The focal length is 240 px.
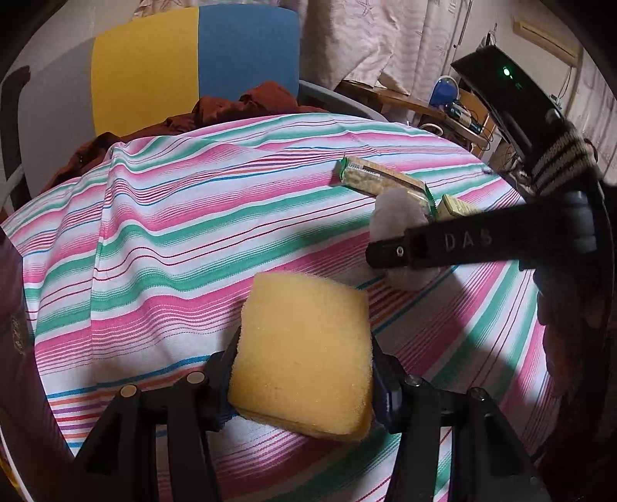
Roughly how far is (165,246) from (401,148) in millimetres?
376

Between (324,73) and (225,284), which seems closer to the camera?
(225,284)

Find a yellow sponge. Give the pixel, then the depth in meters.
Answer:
(305, 355), 0.088 meters

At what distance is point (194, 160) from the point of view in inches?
8.68

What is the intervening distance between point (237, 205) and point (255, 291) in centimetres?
10.6

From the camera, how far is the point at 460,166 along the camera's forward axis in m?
0.369

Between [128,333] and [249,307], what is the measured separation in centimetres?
7.7

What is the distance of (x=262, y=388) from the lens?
0.079 m

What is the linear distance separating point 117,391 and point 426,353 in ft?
0.595

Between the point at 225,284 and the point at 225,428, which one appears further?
the point at 225,284

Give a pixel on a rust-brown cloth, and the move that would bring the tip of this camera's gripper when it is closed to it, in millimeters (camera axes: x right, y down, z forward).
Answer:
(231,108), offset (-133, -335, 224)

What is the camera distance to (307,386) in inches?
3.16

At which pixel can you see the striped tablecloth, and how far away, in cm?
[174,239], 15.5 cm

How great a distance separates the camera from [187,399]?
0.063m

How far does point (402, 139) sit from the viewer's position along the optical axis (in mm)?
369

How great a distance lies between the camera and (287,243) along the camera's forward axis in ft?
0.555

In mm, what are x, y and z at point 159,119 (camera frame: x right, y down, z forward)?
(-469, -490, 555)

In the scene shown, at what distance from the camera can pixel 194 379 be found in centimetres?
7.4

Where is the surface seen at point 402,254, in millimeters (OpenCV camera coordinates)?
(59, -9, 133)

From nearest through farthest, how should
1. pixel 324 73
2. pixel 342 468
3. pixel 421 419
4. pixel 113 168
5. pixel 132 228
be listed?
1. pixel 421 419
2. pixel 342 468
3. pixel 132 228
4. pixel 113 168
5. pixel 324 73
